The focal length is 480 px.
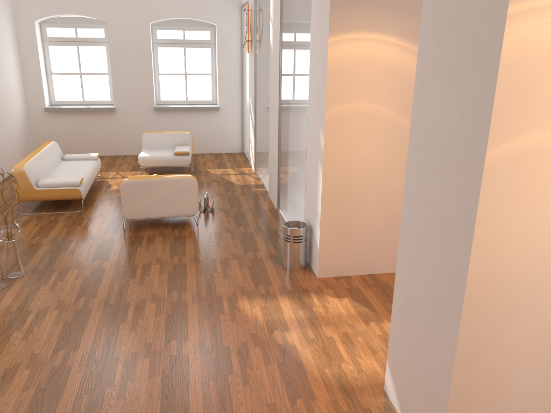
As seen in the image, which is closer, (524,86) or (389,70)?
(524,86)

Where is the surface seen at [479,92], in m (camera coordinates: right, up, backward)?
(0.85, 0.48, -1.99)

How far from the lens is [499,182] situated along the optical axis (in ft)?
6.62

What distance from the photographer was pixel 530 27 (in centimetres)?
183

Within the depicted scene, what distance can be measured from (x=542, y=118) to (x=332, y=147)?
242cm

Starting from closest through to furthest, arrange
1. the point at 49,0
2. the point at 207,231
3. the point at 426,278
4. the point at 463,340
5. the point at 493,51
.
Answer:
the point at 493,51 < the point at 463,340 < the point at 426,278 < the point at 207,231 < the point at 49,0

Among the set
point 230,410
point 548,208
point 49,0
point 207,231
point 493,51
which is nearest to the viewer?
point 493,51

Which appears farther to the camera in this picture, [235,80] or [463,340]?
[235,80]

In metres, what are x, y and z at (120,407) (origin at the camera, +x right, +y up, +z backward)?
(-0.96, -1.25, -2.95)

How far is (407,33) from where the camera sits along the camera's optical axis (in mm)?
4115

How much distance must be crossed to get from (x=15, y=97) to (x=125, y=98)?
6.46 feet

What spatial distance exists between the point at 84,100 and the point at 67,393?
26.4 ft

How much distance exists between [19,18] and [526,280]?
9.78 m

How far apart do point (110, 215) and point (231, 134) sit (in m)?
4.45

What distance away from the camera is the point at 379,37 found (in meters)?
4.08

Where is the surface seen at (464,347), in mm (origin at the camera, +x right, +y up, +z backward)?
(893, -666, -2258)

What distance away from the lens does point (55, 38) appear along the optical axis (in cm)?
943

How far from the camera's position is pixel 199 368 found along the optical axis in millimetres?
3330

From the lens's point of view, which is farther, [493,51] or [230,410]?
[230,410]

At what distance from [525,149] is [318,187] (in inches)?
102

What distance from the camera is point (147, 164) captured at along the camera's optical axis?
834cm

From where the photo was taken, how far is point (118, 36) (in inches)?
367

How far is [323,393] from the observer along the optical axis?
3105mm
